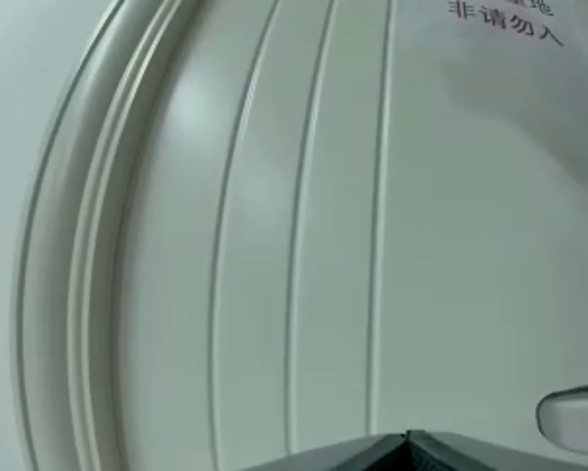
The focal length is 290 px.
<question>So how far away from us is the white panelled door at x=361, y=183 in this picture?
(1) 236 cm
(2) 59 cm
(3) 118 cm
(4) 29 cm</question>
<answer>4</answer>
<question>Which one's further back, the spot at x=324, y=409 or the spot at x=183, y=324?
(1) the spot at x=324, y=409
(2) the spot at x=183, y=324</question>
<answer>2</answer>
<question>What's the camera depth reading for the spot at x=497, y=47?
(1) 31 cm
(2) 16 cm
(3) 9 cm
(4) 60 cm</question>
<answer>1</answer>
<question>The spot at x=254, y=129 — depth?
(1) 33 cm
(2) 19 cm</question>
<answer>1</answer>
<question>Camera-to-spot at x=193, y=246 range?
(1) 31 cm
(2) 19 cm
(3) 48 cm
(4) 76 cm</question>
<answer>1</answer>
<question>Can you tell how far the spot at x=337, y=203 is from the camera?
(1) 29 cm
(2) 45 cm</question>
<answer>1</answer>
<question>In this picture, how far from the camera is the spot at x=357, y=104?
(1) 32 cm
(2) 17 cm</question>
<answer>1</answer>
